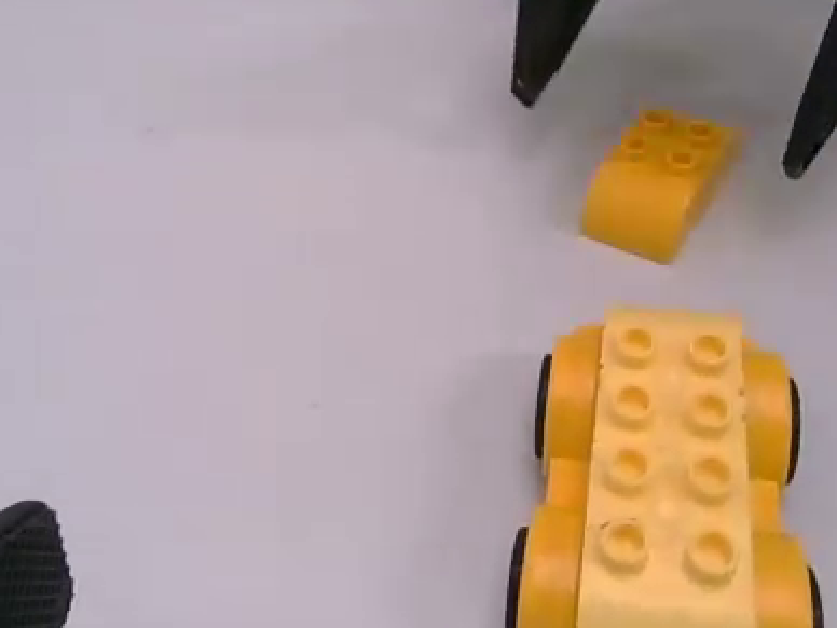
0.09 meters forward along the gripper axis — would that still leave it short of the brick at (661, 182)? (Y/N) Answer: Y
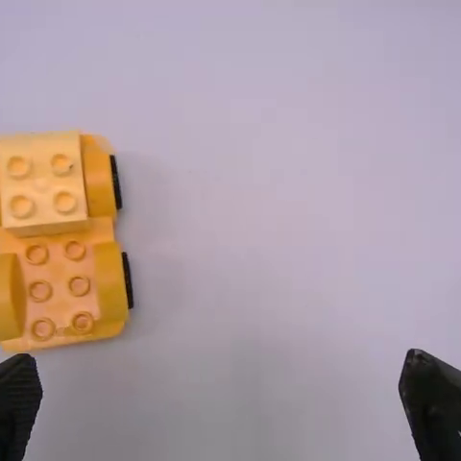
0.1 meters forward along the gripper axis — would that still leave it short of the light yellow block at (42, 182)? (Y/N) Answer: N
